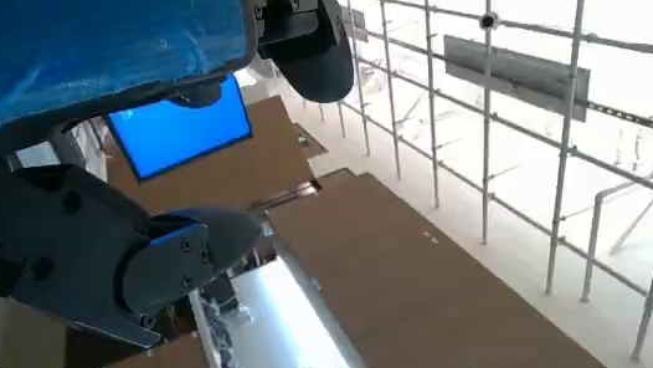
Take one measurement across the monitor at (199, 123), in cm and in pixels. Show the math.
Physical size ≈ 36.8 cm
Opposite edges: (121, 148), (244, 109)
Size in the image = √((244 − 121)² + (148 − 109)²) = 129 px
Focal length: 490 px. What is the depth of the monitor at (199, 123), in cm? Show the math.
Depth = focal length × physical size ÷ size in the image = 490 × 36.8 ÷ 129 = 139.8 cm
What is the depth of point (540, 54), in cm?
284.1
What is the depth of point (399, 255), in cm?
318.5
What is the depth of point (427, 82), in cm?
395.5
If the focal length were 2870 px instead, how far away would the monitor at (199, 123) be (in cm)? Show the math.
Depth = focal length × physical size ÷ size in the image = 2870 × 36.8 ÷ 129 = 818.7 cm
